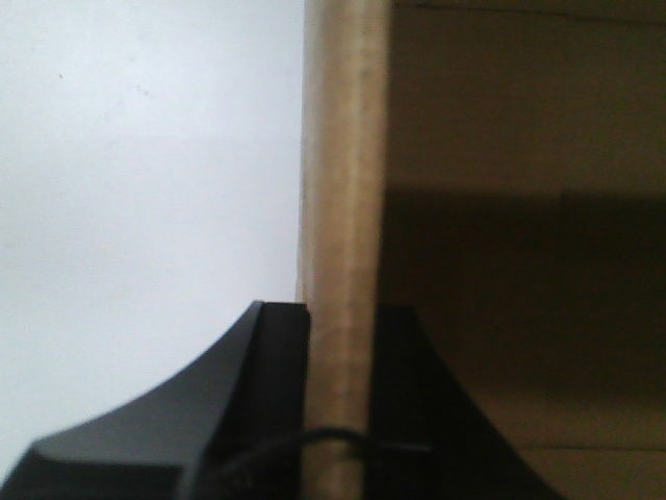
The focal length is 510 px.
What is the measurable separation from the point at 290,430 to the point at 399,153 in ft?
0.81

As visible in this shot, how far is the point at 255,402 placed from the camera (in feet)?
0.27

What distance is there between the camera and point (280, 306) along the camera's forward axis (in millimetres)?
113

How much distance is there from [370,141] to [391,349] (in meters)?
0.04

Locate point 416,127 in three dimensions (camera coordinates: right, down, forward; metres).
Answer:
(0.057, -0.059, 0.307)

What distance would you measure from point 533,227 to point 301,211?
0.493ft

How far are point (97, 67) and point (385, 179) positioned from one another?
0.731ft

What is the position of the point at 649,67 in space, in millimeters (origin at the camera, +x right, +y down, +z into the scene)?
(200, -97, 317)

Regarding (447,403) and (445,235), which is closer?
(447,403)

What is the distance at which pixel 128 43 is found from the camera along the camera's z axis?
14.50 inches

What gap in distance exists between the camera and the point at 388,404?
8.1 centimetres

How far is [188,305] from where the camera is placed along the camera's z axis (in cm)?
37.5

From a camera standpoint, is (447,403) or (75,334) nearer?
(447,403)

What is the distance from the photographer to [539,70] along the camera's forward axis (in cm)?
31.3

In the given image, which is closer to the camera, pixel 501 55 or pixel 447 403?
pixel 447 403

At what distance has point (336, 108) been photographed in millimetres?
75

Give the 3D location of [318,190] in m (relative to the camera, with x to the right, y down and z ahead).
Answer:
(0.000, -0.005, 0.076)

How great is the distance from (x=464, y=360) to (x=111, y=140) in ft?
0.93

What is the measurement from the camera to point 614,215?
32.2cm

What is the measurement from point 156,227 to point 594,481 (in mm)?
327

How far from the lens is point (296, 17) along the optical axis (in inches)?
14.16
